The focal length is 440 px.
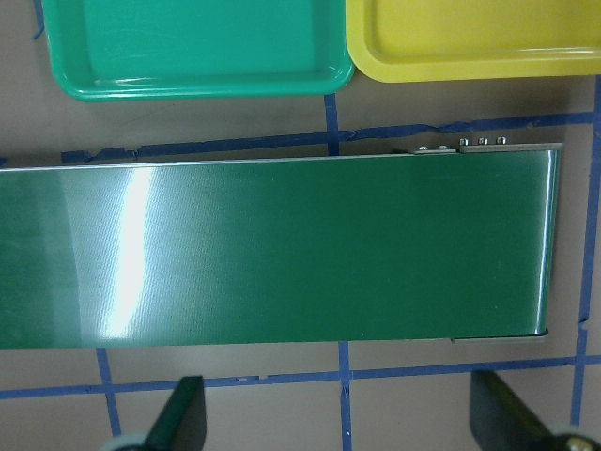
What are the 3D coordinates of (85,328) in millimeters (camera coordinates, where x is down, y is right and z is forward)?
(85, -179, 361)

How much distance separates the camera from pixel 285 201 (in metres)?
0.336

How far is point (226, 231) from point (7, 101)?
24.1 centimetres

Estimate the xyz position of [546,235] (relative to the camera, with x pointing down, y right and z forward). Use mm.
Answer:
(8, 189, 339)

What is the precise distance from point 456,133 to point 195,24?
0.246m

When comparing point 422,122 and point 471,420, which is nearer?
point 471,420

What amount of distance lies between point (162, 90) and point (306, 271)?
7.47 inches

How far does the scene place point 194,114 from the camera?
1.279ft

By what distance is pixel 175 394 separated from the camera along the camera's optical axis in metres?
0.131

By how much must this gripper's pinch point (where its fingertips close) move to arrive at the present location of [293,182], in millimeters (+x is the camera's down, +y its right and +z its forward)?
(-90, -19, 172)

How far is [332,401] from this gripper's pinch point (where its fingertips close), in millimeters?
320

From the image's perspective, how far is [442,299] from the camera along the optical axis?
0.352m

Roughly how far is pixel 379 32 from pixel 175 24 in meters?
0.174

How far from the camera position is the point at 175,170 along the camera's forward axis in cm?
33.1

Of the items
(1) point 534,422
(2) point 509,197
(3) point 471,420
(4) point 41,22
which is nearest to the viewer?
(1) point 534,422

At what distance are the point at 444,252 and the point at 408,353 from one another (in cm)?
14.5

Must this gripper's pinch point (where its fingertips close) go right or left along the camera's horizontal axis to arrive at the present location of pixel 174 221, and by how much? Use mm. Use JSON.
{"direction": "left", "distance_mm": 112}

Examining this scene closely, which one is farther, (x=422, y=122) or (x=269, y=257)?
(x=422, y=122)

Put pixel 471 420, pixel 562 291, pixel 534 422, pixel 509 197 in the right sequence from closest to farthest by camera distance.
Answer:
1. pixel 534 422
2. pixel 471 420
3. pixel 509 197
4. pixel 562 291

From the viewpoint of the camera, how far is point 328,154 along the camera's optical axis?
396 millimetres

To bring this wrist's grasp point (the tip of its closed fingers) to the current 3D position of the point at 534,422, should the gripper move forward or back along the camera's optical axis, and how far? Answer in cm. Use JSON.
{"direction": "back", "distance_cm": 4.9}

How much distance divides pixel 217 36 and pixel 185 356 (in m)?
0.307

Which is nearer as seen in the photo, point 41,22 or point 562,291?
point 41,22

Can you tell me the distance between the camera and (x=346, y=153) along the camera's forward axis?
396mm

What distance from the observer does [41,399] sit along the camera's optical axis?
1.510ft

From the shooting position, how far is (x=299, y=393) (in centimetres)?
45.2

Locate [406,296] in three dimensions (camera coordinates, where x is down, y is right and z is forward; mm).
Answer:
(57, 83, 352)
